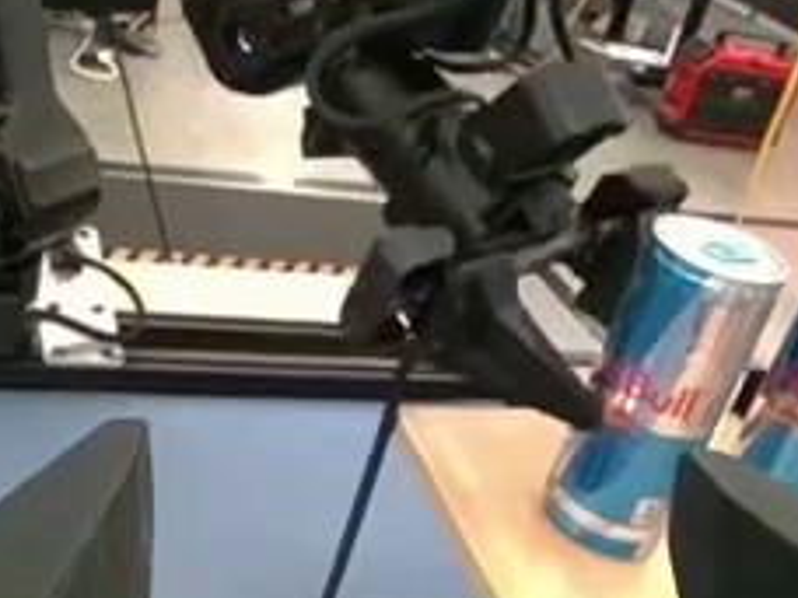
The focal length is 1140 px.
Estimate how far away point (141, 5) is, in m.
1.129
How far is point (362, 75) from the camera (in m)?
0.502
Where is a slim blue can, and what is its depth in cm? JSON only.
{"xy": [708, 271], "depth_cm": 41.7}
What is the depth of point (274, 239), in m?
2.846
